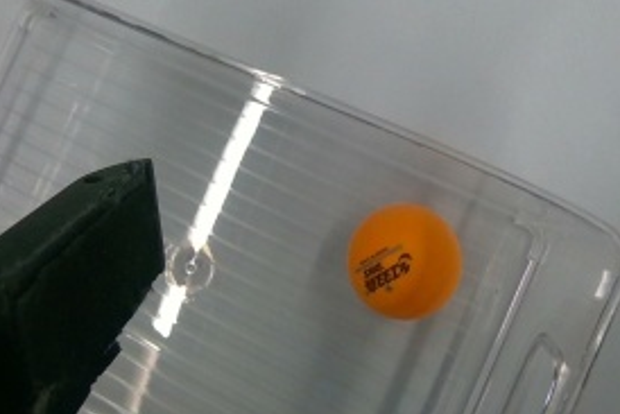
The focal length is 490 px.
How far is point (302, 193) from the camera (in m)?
0.210
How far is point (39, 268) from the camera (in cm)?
5.9
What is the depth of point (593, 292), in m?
0.195
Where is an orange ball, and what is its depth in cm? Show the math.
Location: (406, 249)
Endpoints: (405, 204), (405, 317)
Size in pixels = 317 − 204 = 113 px
True size ≈ 3.7 cm
Depth = focal length × true size ÷ size in pixels = 490 × 3.7 ÷ 113 = 16.0 cm
